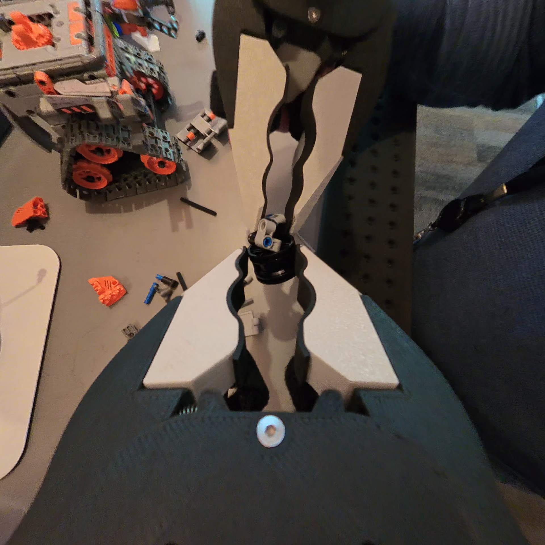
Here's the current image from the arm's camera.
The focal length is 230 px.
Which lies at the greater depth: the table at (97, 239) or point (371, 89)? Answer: the table at (97, 239)
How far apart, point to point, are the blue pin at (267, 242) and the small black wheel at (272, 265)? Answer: 0.5in
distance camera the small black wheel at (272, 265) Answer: 5.3in
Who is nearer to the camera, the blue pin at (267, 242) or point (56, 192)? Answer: the blue pin at (267, 242)
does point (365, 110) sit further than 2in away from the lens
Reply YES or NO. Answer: YES
